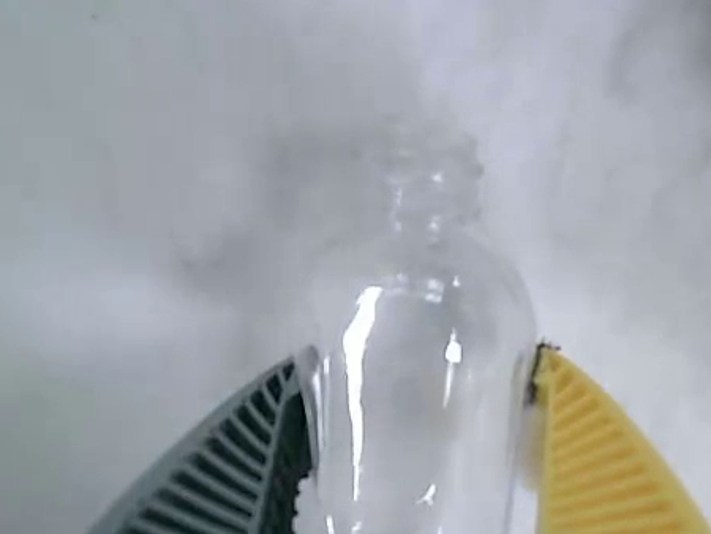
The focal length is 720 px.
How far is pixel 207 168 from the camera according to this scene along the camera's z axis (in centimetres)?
11.8

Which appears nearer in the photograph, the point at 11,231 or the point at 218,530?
the point at 218,530

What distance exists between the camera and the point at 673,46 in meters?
0.107

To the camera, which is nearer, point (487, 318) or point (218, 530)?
point (218, 530)

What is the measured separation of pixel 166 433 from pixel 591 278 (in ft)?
0.280

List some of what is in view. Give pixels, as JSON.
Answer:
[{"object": "clear bottle", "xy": [425, 280]}]

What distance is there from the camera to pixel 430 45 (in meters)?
0.109

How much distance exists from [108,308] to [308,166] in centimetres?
4.5

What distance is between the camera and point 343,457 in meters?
0.132

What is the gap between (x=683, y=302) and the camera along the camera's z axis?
0.412 feet

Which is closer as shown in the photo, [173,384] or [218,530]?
[218,530]

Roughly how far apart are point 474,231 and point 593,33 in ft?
0.116

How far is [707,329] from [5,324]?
126mm

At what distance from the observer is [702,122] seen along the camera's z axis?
0.367 feet

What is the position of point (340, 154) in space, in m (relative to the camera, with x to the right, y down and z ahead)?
(-0.002, -0.018, 0.117)

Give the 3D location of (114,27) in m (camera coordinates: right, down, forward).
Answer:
(-0.036, -0.036, 0.110)

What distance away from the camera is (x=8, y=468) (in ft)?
0.480

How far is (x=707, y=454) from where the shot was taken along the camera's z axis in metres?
0.139
